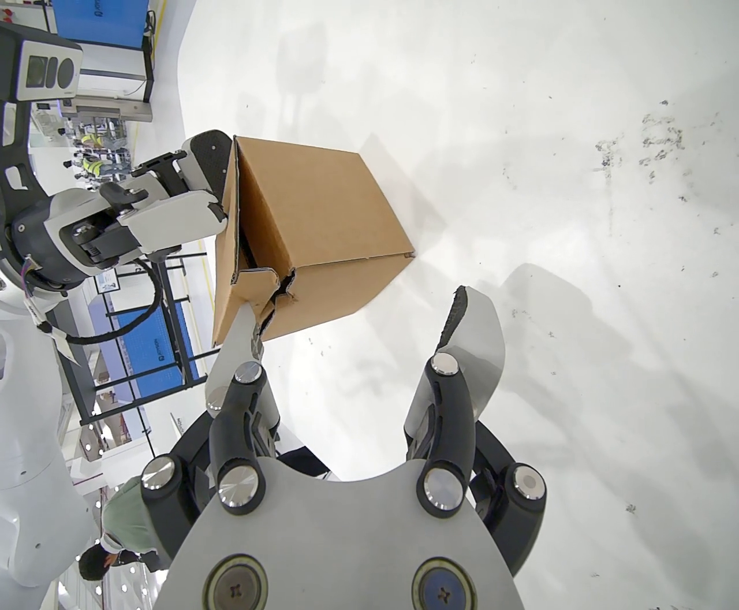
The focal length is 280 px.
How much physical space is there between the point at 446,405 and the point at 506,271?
8.0cm

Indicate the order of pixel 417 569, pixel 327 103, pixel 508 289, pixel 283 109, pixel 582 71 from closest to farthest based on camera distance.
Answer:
pixel 417 569, pixel 582 71, pixel 508 289, pixel 327 103, pixel 283 109

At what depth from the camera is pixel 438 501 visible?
0.05 metres

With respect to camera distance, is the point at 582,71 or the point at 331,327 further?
the point at 331,327

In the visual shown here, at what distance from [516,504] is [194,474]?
8.4 centimetres

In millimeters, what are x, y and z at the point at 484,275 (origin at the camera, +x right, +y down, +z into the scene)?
(62, -10, 133)

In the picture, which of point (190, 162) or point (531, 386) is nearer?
point (531, 386)

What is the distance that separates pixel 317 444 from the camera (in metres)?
0.33

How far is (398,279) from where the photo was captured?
0.18 m

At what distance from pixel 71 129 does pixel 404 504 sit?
551.6 centimetres

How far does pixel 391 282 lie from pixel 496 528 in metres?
0.14

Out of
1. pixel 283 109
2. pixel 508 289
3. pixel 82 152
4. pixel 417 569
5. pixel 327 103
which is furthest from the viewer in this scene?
pixel 82 152

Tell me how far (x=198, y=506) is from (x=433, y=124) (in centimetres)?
17.4

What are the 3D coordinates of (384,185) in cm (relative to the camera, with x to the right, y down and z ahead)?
(1.7, -6.7, 16.8)

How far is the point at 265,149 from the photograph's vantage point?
0.14 meters

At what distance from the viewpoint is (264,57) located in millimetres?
238

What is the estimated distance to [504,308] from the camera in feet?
0.42

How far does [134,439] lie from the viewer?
3832 millimetres

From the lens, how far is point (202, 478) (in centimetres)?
7.6

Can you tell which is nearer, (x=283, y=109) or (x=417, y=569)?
(x=417, y=569)

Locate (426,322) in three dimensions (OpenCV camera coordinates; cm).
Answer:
(4.2, 1.6, 16.7)

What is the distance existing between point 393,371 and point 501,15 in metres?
0.20

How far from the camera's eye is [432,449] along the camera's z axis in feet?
0.21
